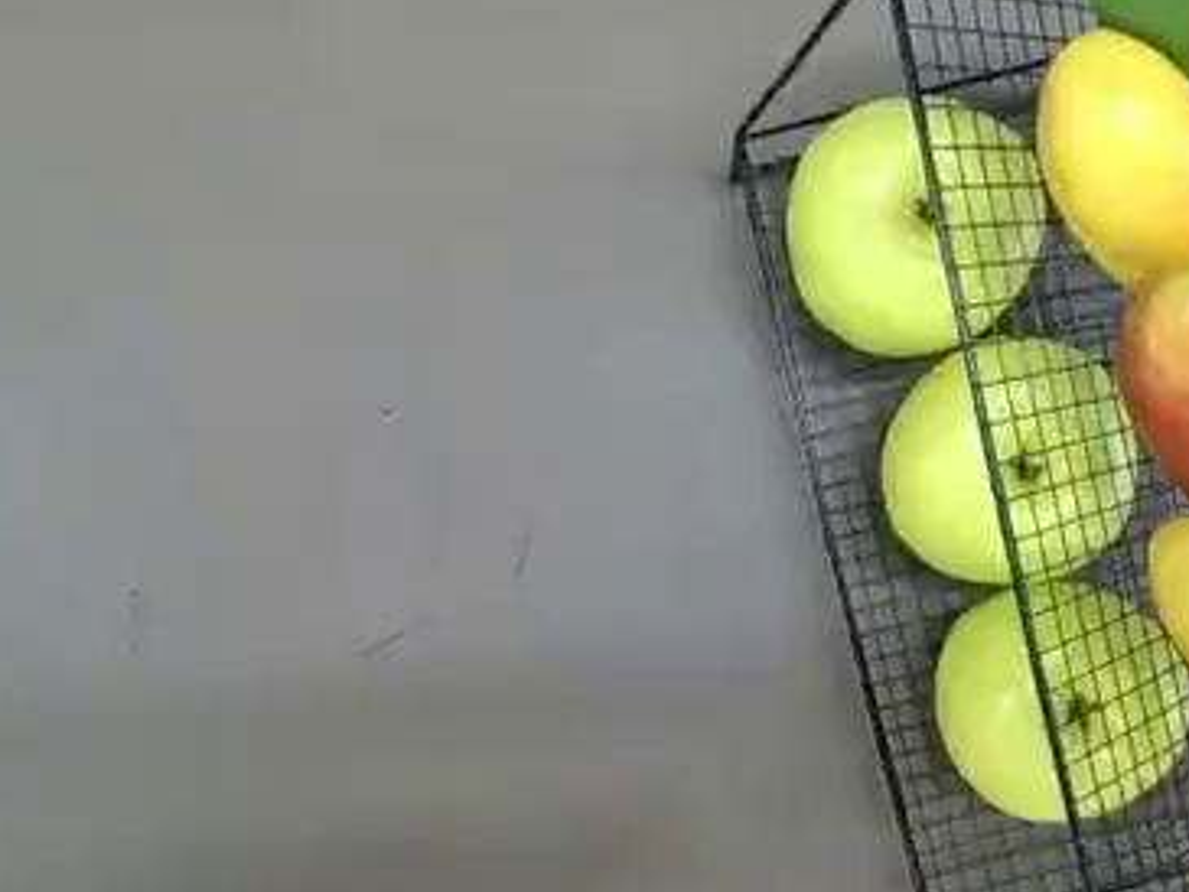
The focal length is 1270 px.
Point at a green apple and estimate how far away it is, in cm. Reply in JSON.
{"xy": [864, 226], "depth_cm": 52.7}
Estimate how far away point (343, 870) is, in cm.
63.7
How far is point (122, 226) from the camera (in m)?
0.612
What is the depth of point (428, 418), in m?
0.622
